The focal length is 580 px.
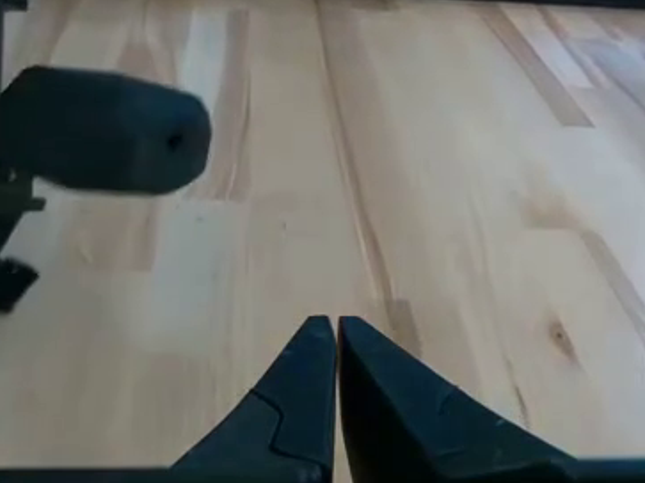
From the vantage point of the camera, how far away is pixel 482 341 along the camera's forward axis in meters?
0.238

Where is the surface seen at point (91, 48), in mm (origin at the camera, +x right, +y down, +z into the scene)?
(-156, -130, 383)

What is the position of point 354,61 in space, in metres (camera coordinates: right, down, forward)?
(0.022, -0.126, 0.408)

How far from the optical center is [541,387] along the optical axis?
0.225 meters

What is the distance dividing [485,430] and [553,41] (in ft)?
1.534

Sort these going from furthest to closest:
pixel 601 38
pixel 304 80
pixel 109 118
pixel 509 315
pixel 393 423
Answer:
1. pixel 601 38
2. pixel 304 80
3. pixel 509 315
4. pixel 109 118
5. pixel 393 423

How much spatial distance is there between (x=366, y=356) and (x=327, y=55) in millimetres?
353

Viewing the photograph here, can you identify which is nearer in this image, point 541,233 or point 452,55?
point 541,233

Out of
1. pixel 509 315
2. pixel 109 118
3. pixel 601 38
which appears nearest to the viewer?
pixel 109 118

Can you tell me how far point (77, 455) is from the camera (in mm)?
184

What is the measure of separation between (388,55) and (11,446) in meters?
0.342

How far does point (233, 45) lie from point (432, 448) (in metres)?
0.389

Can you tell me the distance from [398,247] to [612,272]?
10.1cm

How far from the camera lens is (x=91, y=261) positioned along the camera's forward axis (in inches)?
9.63

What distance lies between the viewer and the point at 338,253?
0.267 m

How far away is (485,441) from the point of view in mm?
64

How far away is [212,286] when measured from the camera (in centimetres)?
24.3

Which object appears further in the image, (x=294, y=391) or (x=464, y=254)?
(x=464, y=254)

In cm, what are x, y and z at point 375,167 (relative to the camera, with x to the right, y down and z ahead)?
(2.9, -4.0, 31.8)

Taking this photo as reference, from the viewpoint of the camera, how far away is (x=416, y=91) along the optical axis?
38.4 cm

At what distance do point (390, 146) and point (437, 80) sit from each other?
0.093 meters

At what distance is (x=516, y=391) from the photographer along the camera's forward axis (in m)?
0.223

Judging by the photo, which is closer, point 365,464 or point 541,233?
point 365,464
